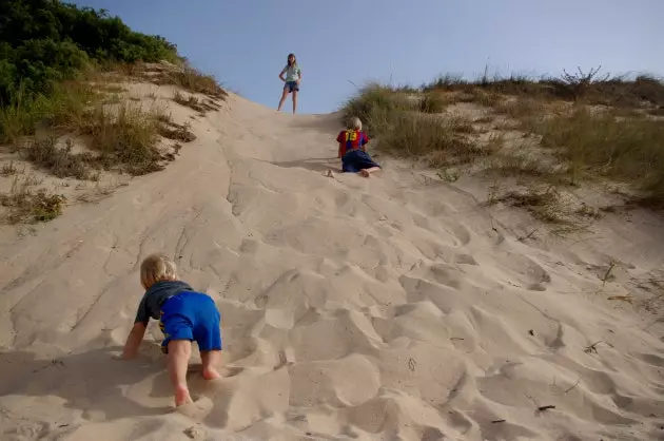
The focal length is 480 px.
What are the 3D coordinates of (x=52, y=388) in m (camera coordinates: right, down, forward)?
(-1.46, 0.88, 2.53)

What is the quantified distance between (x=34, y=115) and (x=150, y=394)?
4380 millimetres

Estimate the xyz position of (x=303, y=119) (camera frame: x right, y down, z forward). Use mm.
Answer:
(-556, -1930, 9297)

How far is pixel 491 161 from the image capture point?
582cm

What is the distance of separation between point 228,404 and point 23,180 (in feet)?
11.5

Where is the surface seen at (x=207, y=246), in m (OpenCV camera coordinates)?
(-1.05, 0.22, 4.09)

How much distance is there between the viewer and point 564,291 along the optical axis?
3766 mm

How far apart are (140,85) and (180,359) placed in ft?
20.3

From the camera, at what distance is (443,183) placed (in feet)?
18.6

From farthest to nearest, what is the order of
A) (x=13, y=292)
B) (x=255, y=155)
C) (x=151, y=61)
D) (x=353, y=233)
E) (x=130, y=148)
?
(x=151, y=61) > (x=255, y=155) > (x=130, y=148) > (x=353, y=233) > (x=13, y=292)

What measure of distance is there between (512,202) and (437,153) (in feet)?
4.80

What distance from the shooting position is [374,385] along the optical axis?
2633 millimetres

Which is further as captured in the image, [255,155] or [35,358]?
[255,155]

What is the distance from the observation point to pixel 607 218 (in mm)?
4941

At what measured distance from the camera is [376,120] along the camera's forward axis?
24.5 ft

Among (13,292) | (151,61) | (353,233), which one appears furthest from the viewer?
(151,61)

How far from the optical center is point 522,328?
3283 mm

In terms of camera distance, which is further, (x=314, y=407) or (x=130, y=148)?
(x=130, y=148)

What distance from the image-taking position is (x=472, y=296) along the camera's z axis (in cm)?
354

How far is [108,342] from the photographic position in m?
3.01

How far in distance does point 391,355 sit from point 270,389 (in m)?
0.75

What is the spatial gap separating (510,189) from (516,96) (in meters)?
4.58

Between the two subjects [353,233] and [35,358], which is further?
[353,233]
